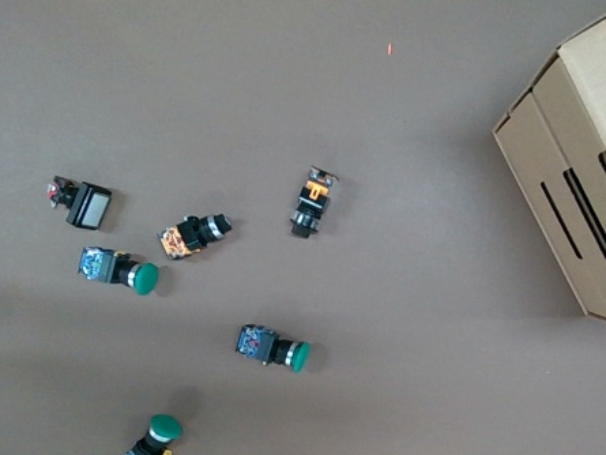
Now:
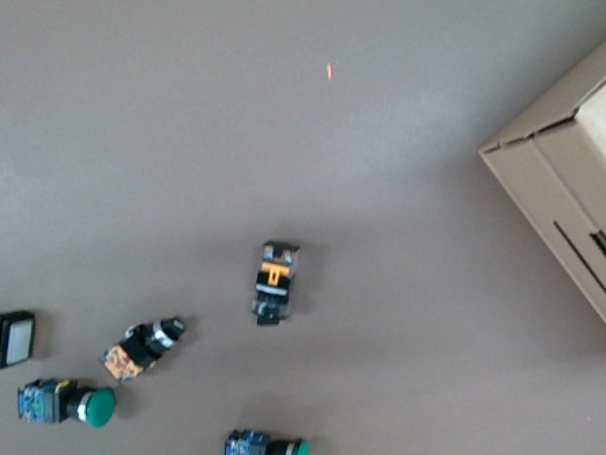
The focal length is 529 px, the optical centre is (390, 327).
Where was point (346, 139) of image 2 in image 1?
[392, 102]
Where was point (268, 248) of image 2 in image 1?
[315, 170]
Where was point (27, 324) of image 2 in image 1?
[105, 199]
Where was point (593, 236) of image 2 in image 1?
[564, 174]
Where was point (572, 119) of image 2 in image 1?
[556, 56]
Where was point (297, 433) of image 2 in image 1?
[302, 338]
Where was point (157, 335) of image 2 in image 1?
[209, 225]
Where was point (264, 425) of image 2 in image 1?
[277, 325]
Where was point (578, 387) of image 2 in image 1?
[542, 342]
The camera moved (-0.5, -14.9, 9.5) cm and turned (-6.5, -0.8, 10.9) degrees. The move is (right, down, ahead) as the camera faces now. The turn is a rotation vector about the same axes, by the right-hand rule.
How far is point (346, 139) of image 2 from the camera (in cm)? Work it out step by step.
Match in image 1: (392, 102)
Lens distortion: small
With the camera's turn undone = (392, 102) rotated by (6.5, 0.8, -10.9) degrees = (349, 31)
Shift in y = 31 − 139 = -108 px
Pixels from centre = 31 − 327 = -296 px
Depth = (focal length × move down − pixels from centre × move ahead) / shift = (529 × (-14.9) − (-296) × 9.5) / (-108) = (-7882.1 − (-2812)) / (-108) = -5070.1 / (-108) = 46.9 cm
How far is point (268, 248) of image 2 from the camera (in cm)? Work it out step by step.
Match in image 1: (315, 170)
Lens distortion: small
With the camera's turn undone = (315, 170) rotated by (6.5, 0.8, -10.9) degrees = (284, 120)
Shift in y = 120 − 248 = -128 px
Pixels from centre = 120 − 327 = -207 px
Depth = (focal length × move down − pixels from centre × move ahead) / shift = (529 × (-14.9) − (-207) × 9.5) / (-128) = (-7882.1 − (-1966.5)) / (-128) = -5915.6 / (-128) = 46.2 cm
